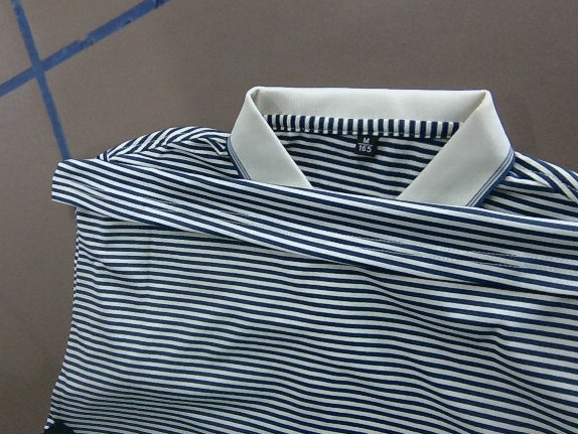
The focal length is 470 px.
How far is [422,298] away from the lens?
261mm

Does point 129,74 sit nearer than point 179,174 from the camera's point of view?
No

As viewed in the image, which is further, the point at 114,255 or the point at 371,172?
the point at 114,255

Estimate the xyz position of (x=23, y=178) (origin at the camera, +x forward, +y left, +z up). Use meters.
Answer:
(0.406, 0.229, 0.033)

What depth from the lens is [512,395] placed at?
0.834 feet

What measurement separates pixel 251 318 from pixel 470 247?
14.1cm

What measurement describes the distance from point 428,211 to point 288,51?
6.04 inches

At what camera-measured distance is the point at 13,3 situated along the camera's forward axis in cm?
39.5

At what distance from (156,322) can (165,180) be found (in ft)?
0.325

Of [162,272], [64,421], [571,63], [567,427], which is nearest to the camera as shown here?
[567,427]

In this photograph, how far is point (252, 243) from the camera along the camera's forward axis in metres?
0.292

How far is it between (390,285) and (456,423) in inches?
3.52

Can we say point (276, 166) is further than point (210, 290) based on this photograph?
No

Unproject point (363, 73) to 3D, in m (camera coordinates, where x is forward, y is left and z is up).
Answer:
(0.311, -0.049, 0.096)

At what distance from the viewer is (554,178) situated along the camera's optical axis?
252mm

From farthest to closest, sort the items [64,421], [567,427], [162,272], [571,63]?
[64,421] > [162,272] > [571,63] > [567,427]

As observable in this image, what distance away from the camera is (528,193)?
0.258 metres

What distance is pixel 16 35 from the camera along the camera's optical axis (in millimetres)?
397

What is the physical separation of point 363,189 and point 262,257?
77 millimetres

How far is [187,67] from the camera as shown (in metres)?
0.346

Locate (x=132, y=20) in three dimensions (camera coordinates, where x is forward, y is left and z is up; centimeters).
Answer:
(35.7, 11.9, 14.9)

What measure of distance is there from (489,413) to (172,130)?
0.883 feet

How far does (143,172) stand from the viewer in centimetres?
31.2
